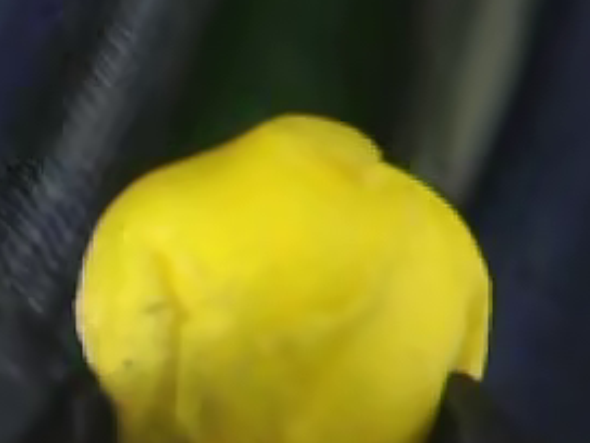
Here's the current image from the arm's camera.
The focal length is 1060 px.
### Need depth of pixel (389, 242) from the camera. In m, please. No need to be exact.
Looks like 0.10 meters.

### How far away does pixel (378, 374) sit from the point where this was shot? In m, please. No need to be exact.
Its depth is about 0.10 meters.

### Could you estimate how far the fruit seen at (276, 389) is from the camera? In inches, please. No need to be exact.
Roughly 4 inches.

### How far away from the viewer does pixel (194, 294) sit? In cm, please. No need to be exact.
Pixel (194, 294) sits about 10 centimeters away.

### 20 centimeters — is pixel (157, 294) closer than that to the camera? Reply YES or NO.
YES.

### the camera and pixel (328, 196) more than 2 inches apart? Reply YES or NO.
YES.

